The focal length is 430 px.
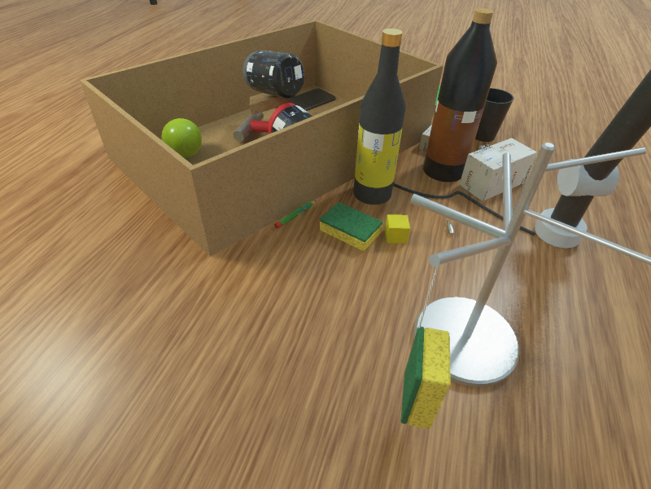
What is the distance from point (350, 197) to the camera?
2.755ft

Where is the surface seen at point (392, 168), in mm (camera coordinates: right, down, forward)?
(123, -139, 782)

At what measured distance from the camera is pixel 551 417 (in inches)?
20.69

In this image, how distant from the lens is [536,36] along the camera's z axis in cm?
158.9

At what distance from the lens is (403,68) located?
0.970 meters

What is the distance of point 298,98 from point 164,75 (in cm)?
35.4

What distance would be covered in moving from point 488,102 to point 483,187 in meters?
0.239

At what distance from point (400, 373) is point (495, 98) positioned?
73.5cm

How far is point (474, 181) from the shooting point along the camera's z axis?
84.0 cm

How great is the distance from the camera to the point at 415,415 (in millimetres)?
422

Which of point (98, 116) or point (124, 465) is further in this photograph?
point (98, 116)

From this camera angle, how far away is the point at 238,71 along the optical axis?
101.8 cm

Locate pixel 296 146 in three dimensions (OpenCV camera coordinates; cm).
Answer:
(-4.9, -16.5, 71.8)

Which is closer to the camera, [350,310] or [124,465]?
[124,465]

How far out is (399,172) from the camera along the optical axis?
909 millimetres

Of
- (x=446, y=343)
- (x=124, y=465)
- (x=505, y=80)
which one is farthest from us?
(x=505, y=80)

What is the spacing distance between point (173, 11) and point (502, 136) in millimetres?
1389
